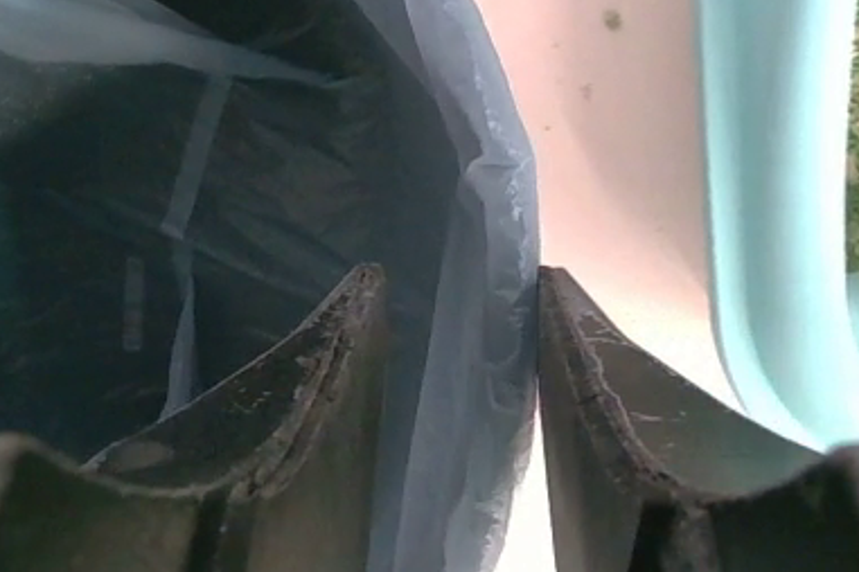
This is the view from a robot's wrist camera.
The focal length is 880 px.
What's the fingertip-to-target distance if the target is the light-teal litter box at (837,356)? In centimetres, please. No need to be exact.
Roughly 21 cm
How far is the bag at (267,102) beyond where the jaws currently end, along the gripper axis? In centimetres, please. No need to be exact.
Roughly 16 cm
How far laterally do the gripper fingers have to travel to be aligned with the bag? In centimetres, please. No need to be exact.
Left by 8 cm
